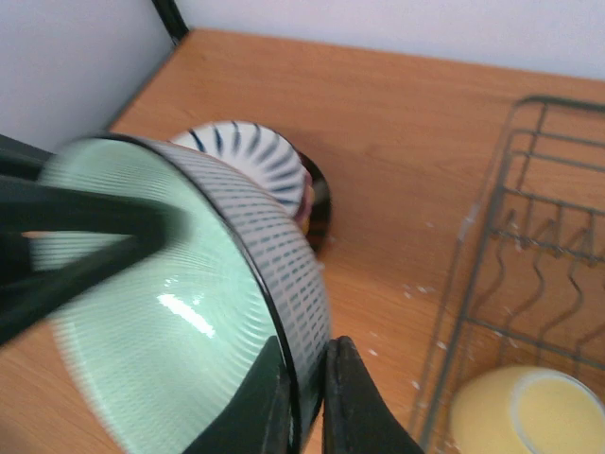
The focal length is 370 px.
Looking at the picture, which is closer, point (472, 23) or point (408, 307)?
point (408, 307)

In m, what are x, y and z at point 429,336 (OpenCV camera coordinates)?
(0.128, 0.111, 0.369)

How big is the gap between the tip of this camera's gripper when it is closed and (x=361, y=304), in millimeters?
311

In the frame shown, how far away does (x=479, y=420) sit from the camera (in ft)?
0.811

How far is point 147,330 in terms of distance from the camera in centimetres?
15.4

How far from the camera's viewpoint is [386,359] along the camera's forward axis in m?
0.365

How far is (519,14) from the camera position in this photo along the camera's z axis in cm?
47.2

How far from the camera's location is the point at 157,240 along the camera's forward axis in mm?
137

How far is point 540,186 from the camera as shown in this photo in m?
0.429

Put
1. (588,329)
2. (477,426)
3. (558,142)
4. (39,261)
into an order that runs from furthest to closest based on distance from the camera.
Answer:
1. (558,142)
2. (588,329)
3. (477,426)
4. (39,261)

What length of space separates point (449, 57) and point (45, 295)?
0.606m

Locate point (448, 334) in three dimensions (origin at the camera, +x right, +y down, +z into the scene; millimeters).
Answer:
(146, 109, 367)

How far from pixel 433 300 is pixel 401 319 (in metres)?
0.040

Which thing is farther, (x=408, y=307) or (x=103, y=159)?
(x=408, y=307)

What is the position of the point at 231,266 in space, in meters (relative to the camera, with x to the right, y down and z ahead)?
(-0.027, 0.016, 0.141)

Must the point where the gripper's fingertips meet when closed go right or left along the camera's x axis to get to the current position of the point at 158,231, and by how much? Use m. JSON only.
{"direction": "left", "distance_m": 0.054}

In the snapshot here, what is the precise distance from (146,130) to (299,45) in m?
0.292

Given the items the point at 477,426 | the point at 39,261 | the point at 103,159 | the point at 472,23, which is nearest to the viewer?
the point at 103,159

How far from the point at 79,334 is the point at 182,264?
52 millimetres

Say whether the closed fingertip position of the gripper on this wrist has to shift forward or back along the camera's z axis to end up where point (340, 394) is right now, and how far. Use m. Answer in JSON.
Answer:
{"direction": "back", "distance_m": 0.031}

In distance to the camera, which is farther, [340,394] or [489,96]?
[489,96]

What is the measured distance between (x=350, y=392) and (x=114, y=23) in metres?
0.772

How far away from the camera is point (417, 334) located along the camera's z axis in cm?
37.2

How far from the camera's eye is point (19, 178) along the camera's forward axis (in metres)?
0.124

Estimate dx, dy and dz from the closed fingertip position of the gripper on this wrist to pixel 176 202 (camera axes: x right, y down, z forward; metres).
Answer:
(-0.047, -0.041, 0.039)

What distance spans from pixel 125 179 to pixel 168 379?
8.3 centimetres

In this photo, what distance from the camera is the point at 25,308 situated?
0.389ft
